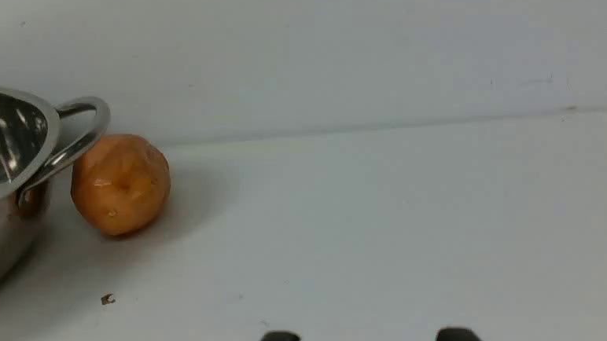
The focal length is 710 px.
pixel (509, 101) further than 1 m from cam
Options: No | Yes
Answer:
No
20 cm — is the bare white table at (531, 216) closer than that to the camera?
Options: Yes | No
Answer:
No
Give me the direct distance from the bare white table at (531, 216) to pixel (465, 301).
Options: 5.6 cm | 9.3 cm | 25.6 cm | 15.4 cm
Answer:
9.3 cm
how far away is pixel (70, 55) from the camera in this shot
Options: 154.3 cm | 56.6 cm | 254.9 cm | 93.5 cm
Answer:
56.6 cm
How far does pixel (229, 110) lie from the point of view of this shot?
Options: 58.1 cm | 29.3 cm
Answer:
58.1 cm
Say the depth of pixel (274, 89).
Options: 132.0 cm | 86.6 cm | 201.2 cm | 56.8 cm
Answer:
56.8 cm
